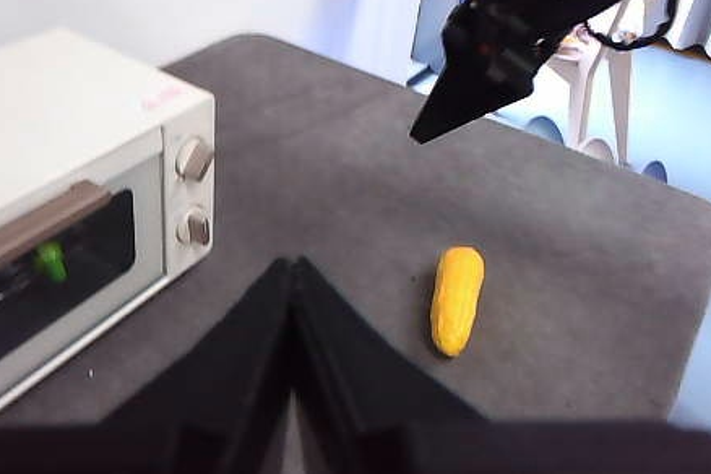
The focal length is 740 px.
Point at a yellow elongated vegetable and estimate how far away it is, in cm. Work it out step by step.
Position in the image: (460, 271)
Opposite edges: (434, 297), (475, 304)
Size in the image = sqrt((475 - 434)^2 + (304 - 297)^2) = 42 px
Real size ≈ 3.8 cm
Distance = focal length * real size / size in the image = 740 * 3.8 / 42 = 67.0 cm
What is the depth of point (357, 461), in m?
0.07
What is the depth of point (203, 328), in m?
0.69
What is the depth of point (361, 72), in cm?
117.4
